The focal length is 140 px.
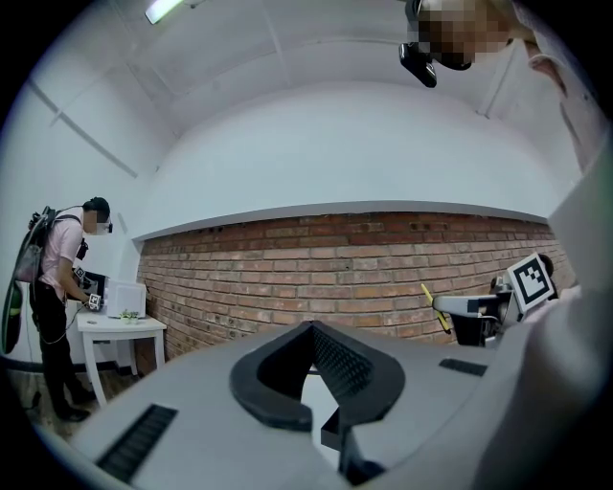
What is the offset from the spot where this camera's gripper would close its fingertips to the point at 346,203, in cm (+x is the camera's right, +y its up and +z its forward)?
(14.5, 22.7, 45.2)

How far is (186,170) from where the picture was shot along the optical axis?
36.63 inches

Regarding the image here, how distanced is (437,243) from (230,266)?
3.483 ft

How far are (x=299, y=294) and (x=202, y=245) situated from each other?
0.713m

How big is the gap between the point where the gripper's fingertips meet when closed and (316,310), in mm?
519

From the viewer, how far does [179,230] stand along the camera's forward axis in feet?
2.674

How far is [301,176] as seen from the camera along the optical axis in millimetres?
635

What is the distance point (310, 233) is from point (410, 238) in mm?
475

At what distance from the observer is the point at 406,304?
0.512 m

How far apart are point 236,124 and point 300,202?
1177 millimetres

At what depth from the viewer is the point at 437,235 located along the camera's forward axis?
1.855ft

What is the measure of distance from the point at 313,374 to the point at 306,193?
0.743 meters

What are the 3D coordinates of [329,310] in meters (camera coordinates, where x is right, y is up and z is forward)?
(0.090, -0.270, 0.569)

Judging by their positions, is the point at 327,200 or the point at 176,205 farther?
the point at 176,205

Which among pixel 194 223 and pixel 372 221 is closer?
pixel 372 221

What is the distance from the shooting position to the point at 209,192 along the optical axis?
2.445 ft

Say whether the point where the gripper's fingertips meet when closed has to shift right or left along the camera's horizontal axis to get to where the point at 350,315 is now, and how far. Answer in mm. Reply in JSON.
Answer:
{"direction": "right", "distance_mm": 163}

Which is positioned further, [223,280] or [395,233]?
[223,280]

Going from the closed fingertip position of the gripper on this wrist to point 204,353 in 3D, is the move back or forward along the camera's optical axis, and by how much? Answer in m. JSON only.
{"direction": "back", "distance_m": 0.054}

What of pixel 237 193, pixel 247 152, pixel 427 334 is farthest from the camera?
pixel 247 152

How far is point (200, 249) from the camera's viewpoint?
0.810 m

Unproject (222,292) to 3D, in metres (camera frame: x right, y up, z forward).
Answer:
(-0.459, -0.249, 0.687)

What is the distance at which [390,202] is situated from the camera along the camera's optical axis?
20.93 inches

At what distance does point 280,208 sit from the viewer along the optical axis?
0.611 metres

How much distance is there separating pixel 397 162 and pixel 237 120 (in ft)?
4.750

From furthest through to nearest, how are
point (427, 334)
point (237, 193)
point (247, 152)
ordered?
1. point (247, 152)
2. point (237, 193)
3. point (427, 334)

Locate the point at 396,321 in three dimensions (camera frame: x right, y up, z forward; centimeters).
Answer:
(36.0, -30.9, 50.1)
